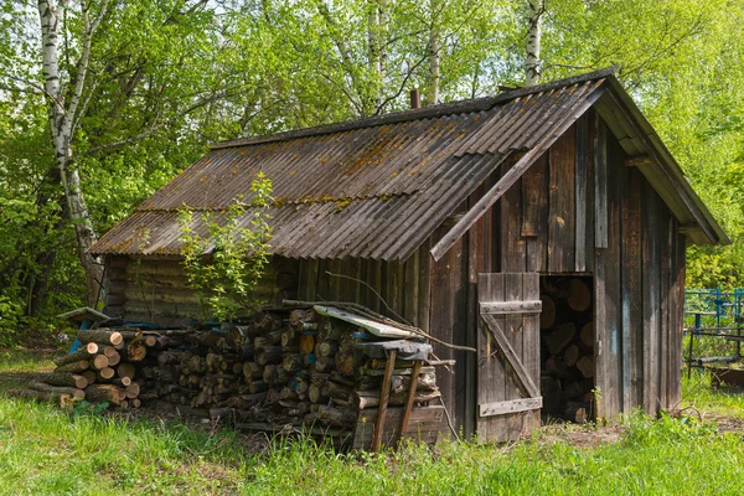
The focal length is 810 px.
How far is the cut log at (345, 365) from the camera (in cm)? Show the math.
Edge pixels: (345, 353), (345, 375)
Real size ≈ 23.1 cm
Size in the image = 375 − 353 = 22 px
Depth = focal length × real size ÷ size in the image = 810 × 23.1 ÷ 22 = 850.5 cm
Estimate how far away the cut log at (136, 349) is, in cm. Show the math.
Edge pixels: (136, 340), (136, 362)
Real size ≈ 29.6 cm
Size in the image = 362 − 340 = 22 px
Depth = focal length × real size ÷ size in the image = 810 × 29.6 ÷ 22 = 1089.8 cm
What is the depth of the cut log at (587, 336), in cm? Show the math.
Edge pixels: (588, 322), (588, 347)
Real size ≈ 35.4 cm
Size in the image = 347 − 322 = 25 px
Depth = focal length × real size ÷ size in the image = 810 × 35.4 ÷ 25 = 1147.0 cm
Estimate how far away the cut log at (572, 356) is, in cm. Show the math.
Edge pixels: (571, 344), (571, 367)
Real size ≈ 33.6 cm
Size in the image = 367 − 344 = 23 px
Depth = focal length × real size ÷ size in the image = 810 × 33.6 ÷ 23 = 1183.3 cm
